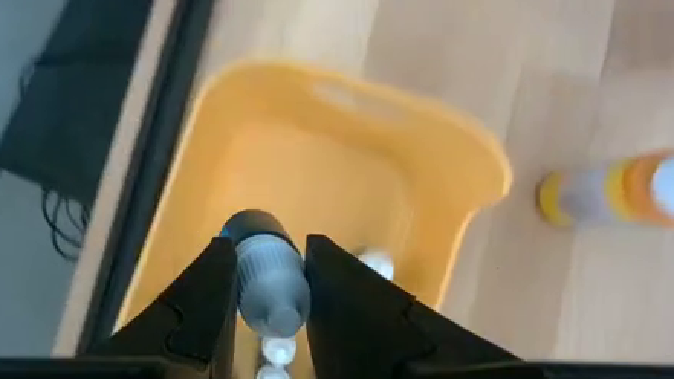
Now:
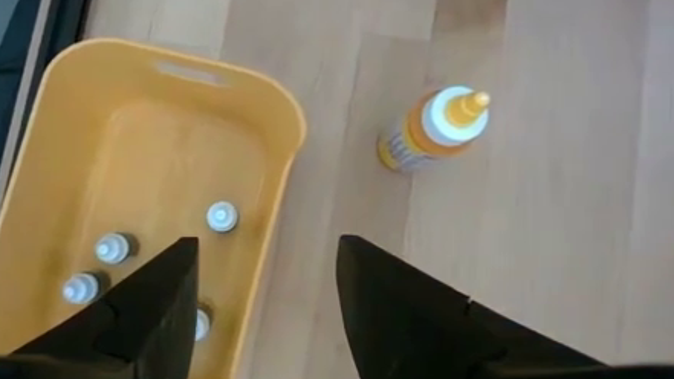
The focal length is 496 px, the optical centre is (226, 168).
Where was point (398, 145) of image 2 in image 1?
[587, 202]
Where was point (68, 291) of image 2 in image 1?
hidden
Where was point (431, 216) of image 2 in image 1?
[595, 280]
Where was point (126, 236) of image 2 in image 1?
hidden
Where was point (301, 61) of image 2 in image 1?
[453, 92]
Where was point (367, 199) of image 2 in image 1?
[522, 255]
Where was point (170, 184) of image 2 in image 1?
[300, 220]
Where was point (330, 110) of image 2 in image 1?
hidden
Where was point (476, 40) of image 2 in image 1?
[652, 84]
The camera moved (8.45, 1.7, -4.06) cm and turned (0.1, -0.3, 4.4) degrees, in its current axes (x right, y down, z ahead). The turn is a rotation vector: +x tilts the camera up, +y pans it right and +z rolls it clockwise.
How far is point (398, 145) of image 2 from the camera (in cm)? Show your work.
In image 1: (587, 202)
Lens distortion: small
With the camera's turn undone = (587, 202) rotated by (-0.1, 0.3, -4.4) degrees = (593, 175)
Shift in x = 593 - 398 = 195 px
Pixels from centre = 593 - 226 = 367 px
Depth = (focal length * move right - pixels from centre * move ahead) / shift = (496 * 8.45 - 367 * (-4.06)) / 195 = (4191.2 - (-1490.02)) / 195 = 5681.22 / 195 = 29.1 cm
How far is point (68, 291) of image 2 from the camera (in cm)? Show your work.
In image 1: hidden, so can't triangulate
Depth by eye ≈ 28.8 cm
